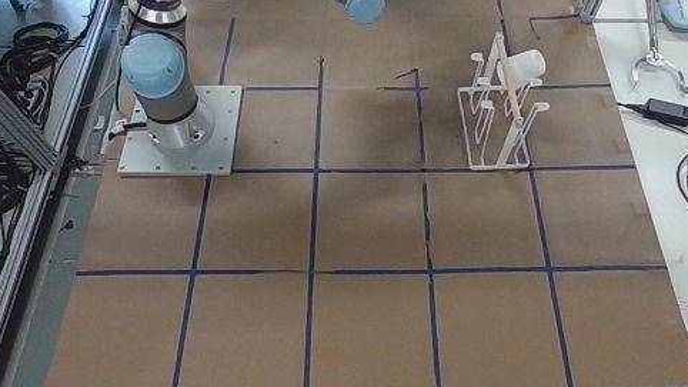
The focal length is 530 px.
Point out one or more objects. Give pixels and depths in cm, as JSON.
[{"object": "black power adapter", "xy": [680, 114], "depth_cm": 132.1}, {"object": "metal reacher grabber tool", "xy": [654, 57], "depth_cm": 141.7}]
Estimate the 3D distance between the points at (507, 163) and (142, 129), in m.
0.83
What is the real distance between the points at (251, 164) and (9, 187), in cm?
124.7
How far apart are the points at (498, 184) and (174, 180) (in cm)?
71.5
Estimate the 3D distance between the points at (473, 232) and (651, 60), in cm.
76.3
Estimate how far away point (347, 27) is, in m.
1.40
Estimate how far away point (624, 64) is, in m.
1.42
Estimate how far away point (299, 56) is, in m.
1.35
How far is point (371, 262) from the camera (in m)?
1.07
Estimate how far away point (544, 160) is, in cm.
118.5
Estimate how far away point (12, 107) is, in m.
1.75
